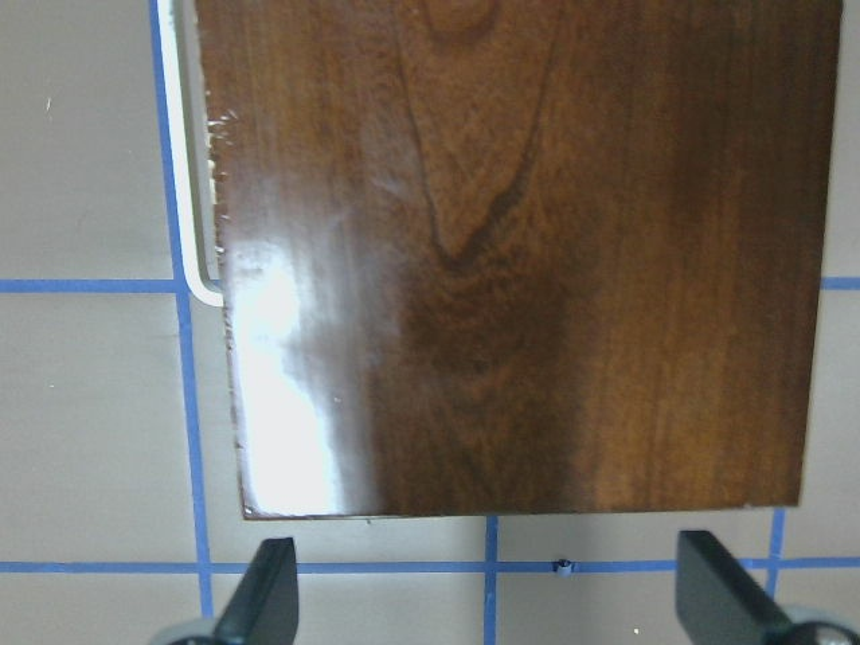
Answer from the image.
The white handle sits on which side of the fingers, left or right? It's left for the white handle.
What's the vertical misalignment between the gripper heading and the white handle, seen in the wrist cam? About 5.6 centimeters up.
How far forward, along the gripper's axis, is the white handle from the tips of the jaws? About 16.9 centimeters along the axis.
